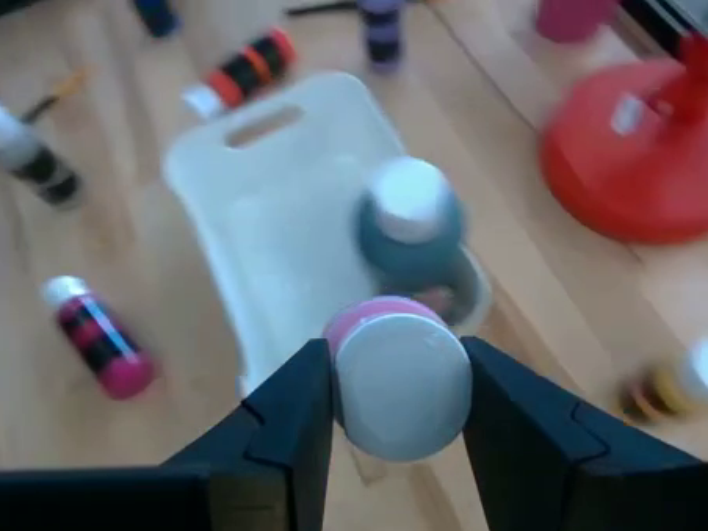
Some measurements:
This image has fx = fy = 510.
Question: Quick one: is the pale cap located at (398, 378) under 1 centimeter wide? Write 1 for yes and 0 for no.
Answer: 0

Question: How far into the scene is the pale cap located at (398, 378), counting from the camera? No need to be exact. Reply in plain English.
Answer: In camera coordinates, the pale cap located at (398, 378) has a depth of 9 centimeters.

